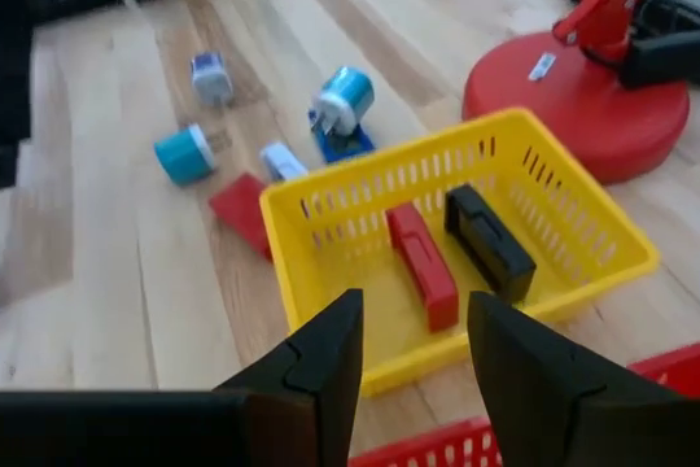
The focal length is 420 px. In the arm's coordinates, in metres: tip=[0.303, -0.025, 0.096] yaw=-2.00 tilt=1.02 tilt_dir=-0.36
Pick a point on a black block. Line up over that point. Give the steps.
Black block: pixel (489, 240)
Going straight down, the gripper lands at: (428, 420)
Error right in the image ≈ 0.036 m
Error up in the image ≈ 0.075 m
Image right, in the arm's axes = (cos(yaw), sin(yaw)) = (cos(-2.00), sin(-2.00)) = (-0.416, -0.909)
Image up, in the arm's axes = (-sin(yaw), cos(yaw)) = (0.909, -0.416)
Move = error right · image right + error up · image up = 0.036 · (-0.416, -0.909) + 0.075 · (0.909, -0.416) = (0.053, -0.064) m
Target = tip + move = (0.303, -0.025) + (0.053, -0.064) = (0.356, -0.089) m
Length of the move = √(0.053² + (-0.064)²) = 0.083 m
Lined up before moving (within 0.02 m)? 0.083 ≥ 0.02, so no
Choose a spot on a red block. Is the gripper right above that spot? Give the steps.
Red block: pixel (424, 265)
Going straight down, the gripper lands at: (428, 420)
Error right in the image ≈ 0.003 m
Error up in the image ≈ 0.062 m
Image right, in the arm's axes = (cos(yaw), sin(yaw)) = (cos(-2.00), sin(-2.00)) = (-0.416, -0.909)
Image up, in the arm's axes = (-sin(yaw), cos(yaw)) = (0.909, -0.416)
Move = error right · image right + error up · image up = 0.003 · (-0.416, -0.909) + 0.062 · (0.909, -0.416) = (0.055, -0.029) m
Target = tip + move = (0.303, -0.025) + (0.055, -0.029) = (0.358, -0.054) m
Length of the move = √(0.055² + (-0.029)²) = 0.062 m
Lined up (within 0.02 m)? 0.062 ≥ 0.02, so no
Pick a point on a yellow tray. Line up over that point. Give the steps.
Yellow tray: pixel (482, 147)
Going straight down, the gripper lands at: (428, 420)
Error right in the image ≈ 0.040 m
Error up in the image ≈ 0.135 m
Image right, in the arm's axes = (cos(yaw), sin(yaw)) = (cos(-2.00), sin(-2.00)) = (-0.416, -0.909)
Image up, in the arm's axes = (-sin(yaw), cos(yaw)) = (0.909, -0.416)
Move = error right · image right + error up · image up = 0.040 · (-0.416, -0.909) + 0.135 · (0.909, -0.416) = (0.106, -0.093) m
Target = tip + move = (0.303, -0.025) + (0.106, -0.093) = (0.409, -0.118) m
Length of the move = √(0.106² + (-0.093)²) = 0.141 m
Lined up before moving (within 0.02 m)? 0.141 ≥ 0.02, so no
